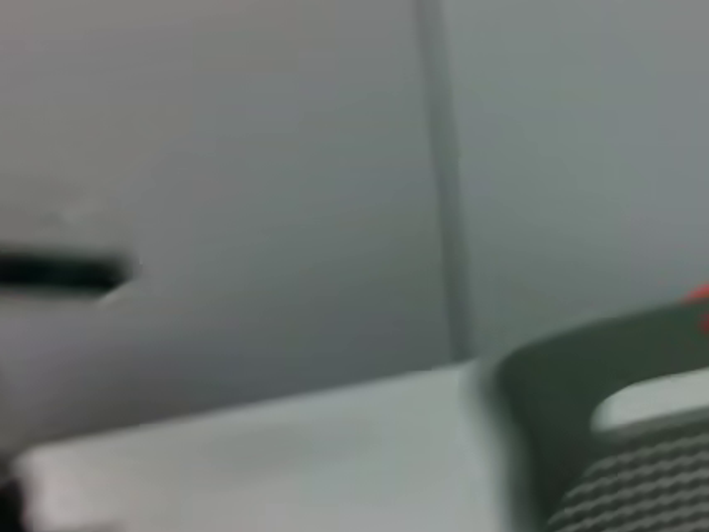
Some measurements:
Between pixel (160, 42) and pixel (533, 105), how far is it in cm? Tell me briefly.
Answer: Best guess: 27.7 centimeters.
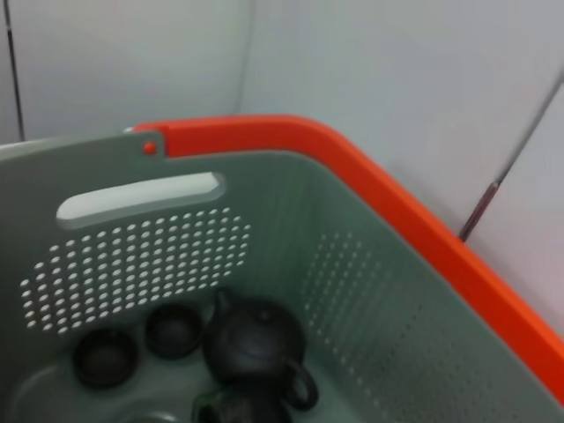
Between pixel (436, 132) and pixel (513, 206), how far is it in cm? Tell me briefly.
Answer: Best guess: 10.2 centimeters.
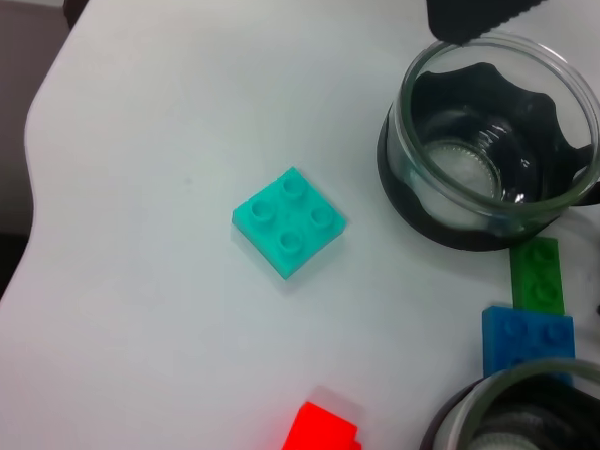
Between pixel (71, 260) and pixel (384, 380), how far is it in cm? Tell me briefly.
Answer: Best guess: 11.8 centimeters.
